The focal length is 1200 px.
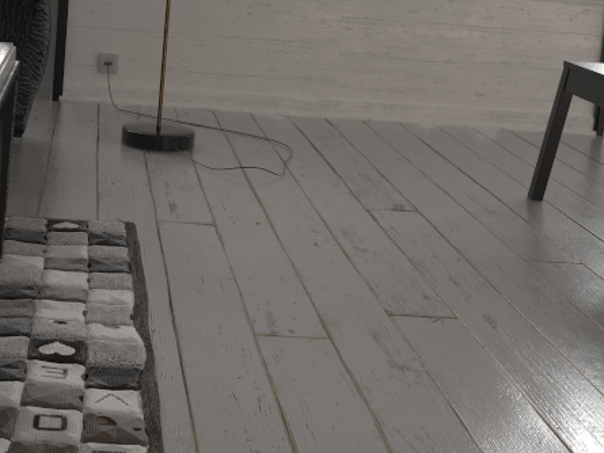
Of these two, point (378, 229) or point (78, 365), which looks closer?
point (78, 365)

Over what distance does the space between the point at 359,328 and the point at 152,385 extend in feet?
1.94

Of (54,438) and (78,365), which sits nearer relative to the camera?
(54,438)

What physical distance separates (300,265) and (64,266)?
0.59 metres

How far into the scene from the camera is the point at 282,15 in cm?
493

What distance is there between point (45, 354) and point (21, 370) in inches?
3.5

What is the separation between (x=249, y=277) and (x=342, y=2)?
2.38 meters

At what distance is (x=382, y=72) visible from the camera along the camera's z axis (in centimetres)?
506

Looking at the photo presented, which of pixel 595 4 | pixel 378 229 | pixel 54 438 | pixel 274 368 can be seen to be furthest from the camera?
pixel 595 4

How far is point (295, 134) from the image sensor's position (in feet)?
15.1

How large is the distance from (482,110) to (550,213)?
1471 millimetres

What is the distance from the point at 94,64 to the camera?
4855 millimetres

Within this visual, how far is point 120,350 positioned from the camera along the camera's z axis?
2237mm

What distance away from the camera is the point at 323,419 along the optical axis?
2.12 meters

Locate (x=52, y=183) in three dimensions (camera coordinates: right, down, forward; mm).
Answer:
(-731, -122, 3496)

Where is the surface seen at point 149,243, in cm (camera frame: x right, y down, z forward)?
(-38, 4, 301)

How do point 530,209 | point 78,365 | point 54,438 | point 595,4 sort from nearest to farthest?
point 54,438
point 78,365
point 530,209
point 595,4

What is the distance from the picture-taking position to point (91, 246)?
2.87 meters

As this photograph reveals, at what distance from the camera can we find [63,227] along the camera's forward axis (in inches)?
118

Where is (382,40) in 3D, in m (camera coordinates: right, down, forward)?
(0.34, -0.78, 5.03)

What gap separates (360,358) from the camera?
241cm

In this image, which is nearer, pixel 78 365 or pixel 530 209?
pixel 78 365

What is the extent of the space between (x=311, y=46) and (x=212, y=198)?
1.63 metres
